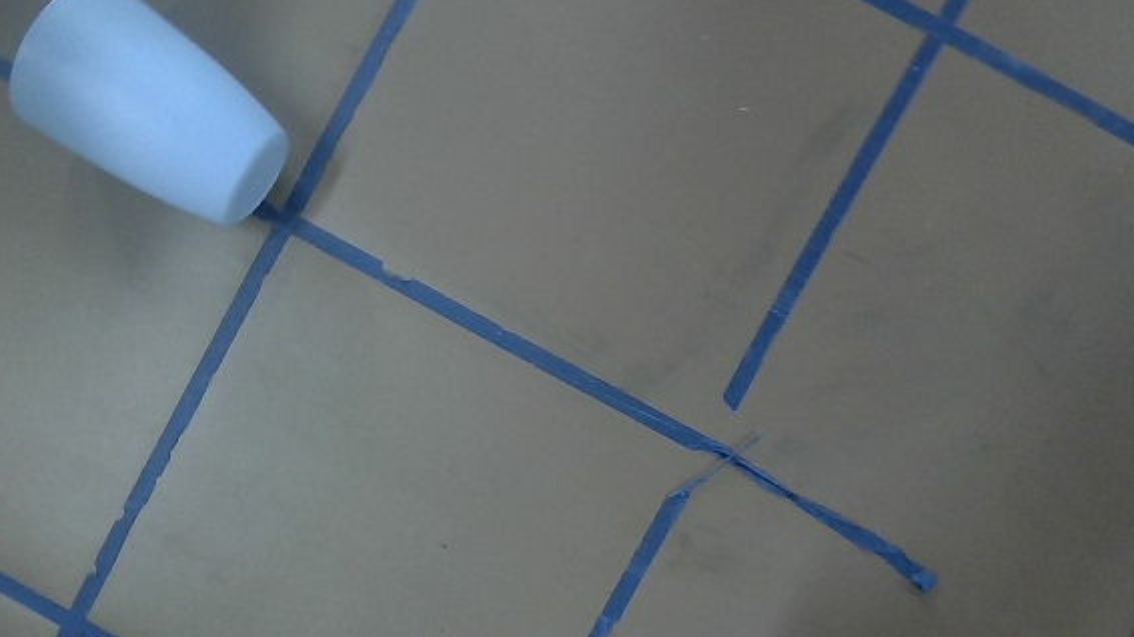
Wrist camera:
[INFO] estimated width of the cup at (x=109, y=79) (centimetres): 7.1
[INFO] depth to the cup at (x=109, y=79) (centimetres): 40.7
